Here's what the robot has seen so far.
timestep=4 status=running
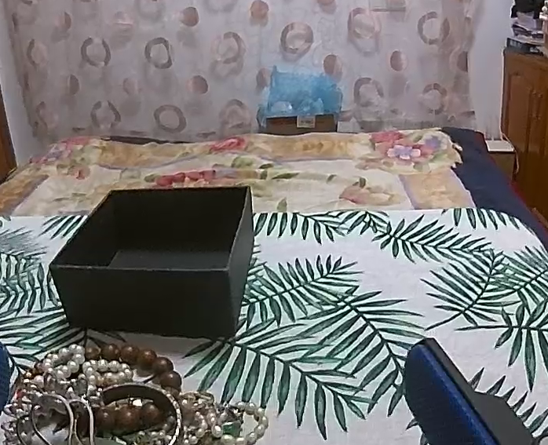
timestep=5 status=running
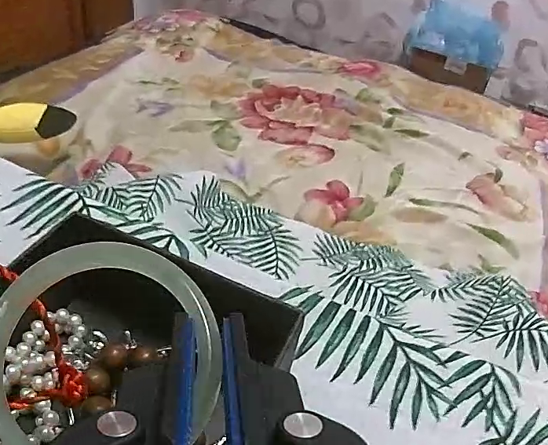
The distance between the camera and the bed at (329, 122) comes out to 103.3 cm.
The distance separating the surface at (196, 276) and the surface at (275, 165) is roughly 68.3 cm.
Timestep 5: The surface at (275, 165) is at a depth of 88.2 cm.
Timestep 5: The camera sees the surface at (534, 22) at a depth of 155.9 cm.
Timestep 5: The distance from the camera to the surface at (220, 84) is 113.3 cm.
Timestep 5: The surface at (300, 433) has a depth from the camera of 7.8 cm.
